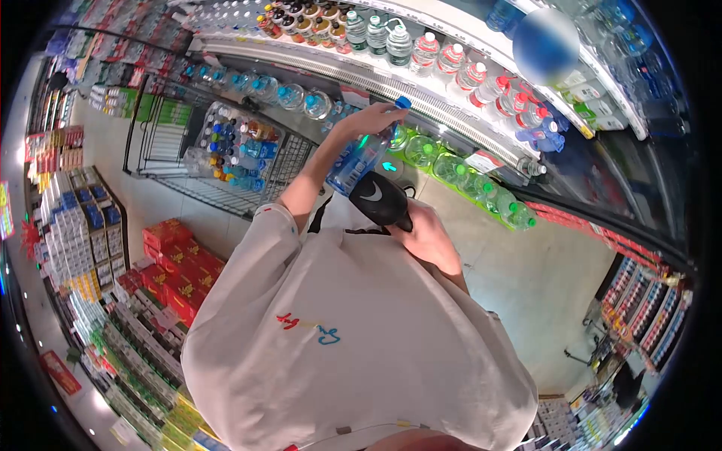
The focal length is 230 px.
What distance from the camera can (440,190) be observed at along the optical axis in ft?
4.554

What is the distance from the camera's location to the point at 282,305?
0.751 feet

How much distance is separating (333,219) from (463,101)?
82.8 cm

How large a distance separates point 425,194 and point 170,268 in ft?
6.200

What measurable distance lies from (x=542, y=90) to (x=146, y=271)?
2517mm

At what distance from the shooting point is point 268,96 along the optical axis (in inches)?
49.50

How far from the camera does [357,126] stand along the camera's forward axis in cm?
37.1

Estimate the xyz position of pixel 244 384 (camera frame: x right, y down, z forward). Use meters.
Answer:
(-0.089, 0.147, 0.140)

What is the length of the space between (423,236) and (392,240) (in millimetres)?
71

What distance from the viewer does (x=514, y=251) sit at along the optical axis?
1.314 metres

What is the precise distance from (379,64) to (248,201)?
2.770ft

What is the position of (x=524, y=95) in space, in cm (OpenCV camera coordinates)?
(59.9, -39.8, 54.2)

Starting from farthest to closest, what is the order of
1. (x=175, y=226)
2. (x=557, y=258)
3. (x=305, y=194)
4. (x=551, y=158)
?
(x=175, y=226), (x=557, y=258), (x=551, y=158), (x=305, y=194)

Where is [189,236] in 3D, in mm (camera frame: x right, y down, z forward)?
(-1361, 206, 1619)

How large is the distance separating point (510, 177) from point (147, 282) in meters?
2.481

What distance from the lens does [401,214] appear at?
343mm

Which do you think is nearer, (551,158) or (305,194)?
(305,194)

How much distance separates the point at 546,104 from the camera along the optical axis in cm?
57.6

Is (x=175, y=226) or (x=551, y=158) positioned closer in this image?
(x=551, y=158)

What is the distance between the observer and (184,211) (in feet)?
5.662

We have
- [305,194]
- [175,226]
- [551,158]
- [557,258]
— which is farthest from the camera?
[175,226]

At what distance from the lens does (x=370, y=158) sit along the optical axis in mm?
415
